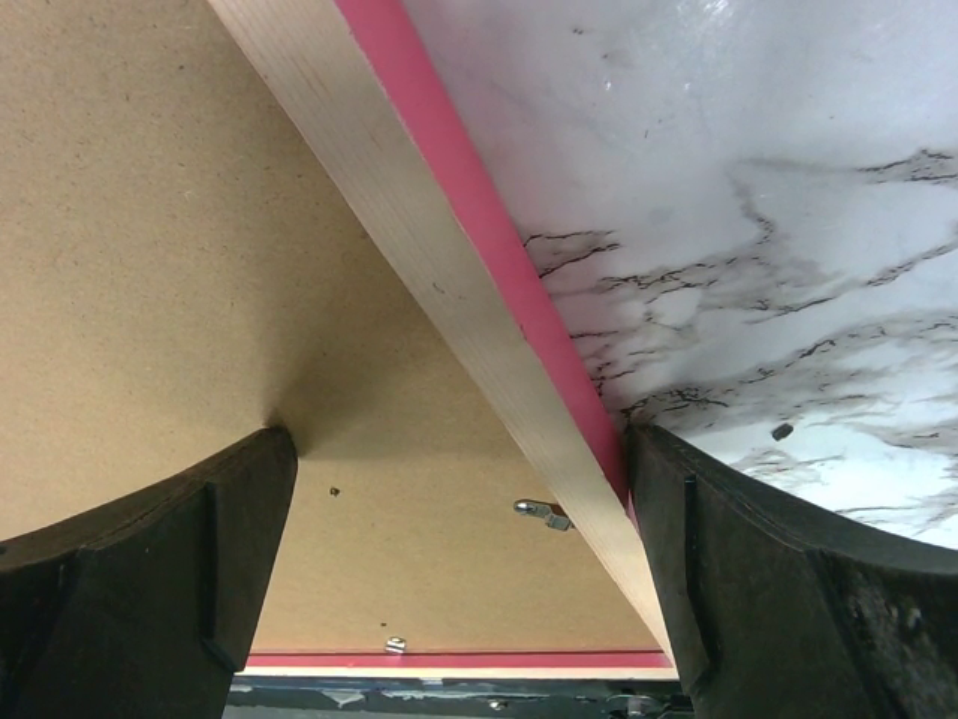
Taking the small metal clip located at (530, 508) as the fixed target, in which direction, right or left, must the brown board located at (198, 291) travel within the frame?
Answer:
right
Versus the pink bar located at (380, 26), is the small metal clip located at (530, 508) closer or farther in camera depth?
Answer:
farther
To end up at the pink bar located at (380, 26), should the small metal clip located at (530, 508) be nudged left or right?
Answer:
left
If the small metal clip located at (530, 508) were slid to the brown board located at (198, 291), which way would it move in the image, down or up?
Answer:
up
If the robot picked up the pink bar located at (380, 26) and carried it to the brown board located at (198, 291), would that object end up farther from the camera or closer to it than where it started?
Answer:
farther
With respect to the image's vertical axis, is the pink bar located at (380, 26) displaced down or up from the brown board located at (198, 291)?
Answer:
up
